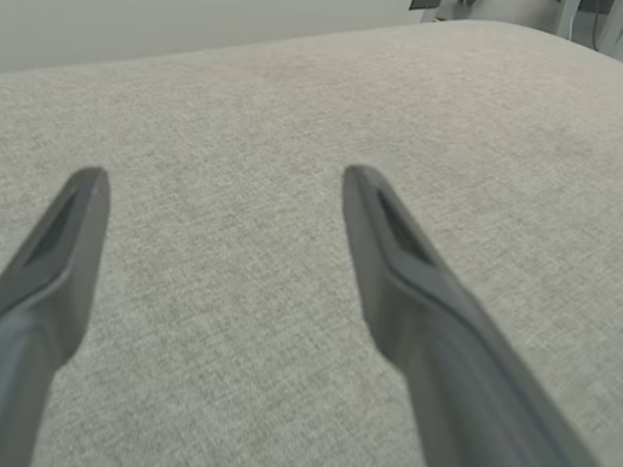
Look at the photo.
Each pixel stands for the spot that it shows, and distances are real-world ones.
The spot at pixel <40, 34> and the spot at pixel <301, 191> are 390 millimeters apart.
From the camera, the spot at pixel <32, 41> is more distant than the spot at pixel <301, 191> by 252 millimeters.
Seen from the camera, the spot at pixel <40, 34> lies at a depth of 497 millimeters.
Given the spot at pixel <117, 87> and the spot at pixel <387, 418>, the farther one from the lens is the spot at pixel <117, 87>.
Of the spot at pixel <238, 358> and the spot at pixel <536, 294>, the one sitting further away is the spot at pixel <536, 294>.
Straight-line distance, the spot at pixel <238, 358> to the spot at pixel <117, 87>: 177 millimeters.
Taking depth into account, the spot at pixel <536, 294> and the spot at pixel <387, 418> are 91 millimeters apart.
